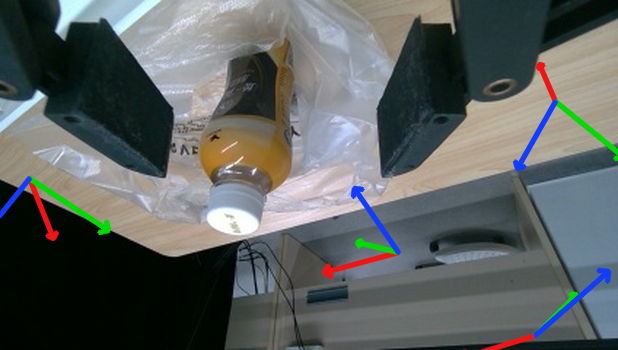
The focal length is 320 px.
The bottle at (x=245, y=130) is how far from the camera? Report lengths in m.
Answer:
0.18 meters
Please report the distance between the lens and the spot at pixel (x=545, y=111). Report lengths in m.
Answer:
0.31 meters
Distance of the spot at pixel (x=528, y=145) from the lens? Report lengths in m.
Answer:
0.35 meters
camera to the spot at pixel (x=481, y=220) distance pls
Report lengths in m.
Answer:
1.59 meters
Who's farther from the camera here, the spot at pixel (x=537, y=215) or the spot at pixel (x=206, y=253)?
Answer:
the spot at pixel (x=206, y=253)
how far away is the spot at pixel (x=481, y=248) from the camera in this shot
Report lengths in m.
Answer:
1.62 meters
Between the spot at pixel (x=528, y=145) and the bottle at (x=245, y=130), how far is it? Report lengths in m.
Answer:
0.33 meters
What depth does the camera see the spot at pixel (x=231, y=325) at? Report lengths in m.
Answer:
1.63 meters
